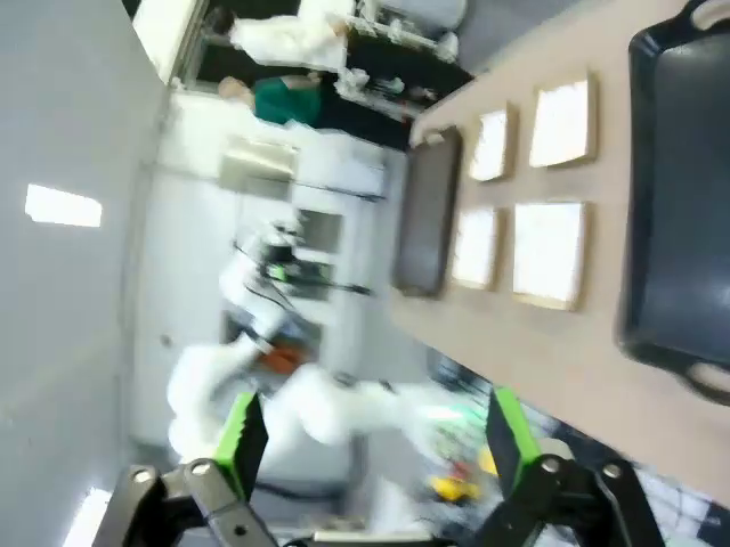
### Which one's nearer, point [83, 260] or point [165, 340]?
Depth-wise, of point [83, 260] and point [165, 340], the nearer is point [83, 260].

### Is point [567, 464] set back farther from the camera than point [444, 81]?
No

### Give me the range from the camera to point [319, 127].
Point [319, 127] sits 2.82 meters from the camera.

